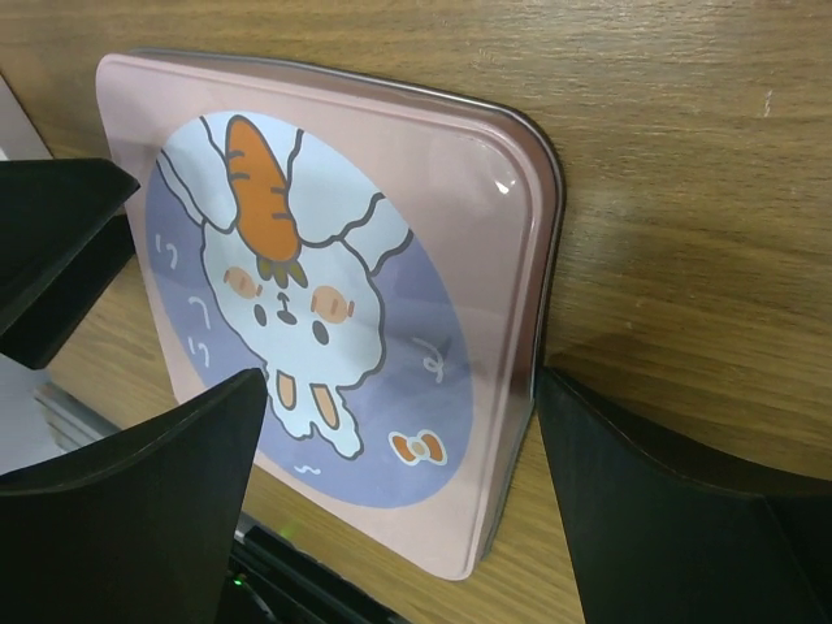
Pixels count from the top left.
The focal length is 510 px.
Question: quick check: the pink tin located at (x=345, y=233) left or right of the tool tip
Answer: Left

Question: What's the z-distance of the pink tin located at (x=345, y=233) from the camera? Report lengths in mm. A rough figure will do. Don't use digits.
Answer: One hundred fifty-three millimetres

